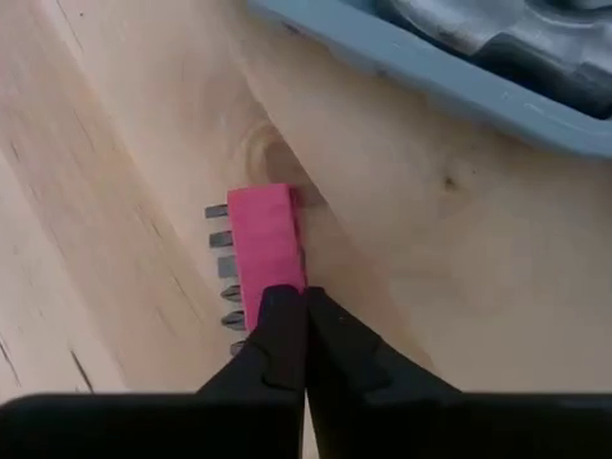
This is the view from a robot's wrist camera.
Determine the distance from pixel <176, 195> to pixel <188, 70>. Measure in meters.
0.031 meters
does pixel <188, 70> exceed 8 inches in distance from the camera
no
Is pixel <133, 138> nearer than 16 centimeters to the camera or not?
yes
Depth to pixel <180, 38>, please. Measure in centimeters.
10.0 centimeters
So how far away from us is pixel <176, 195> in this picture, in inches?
4.0 inches
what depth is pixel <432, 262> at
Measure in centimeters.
9.2 centimeters
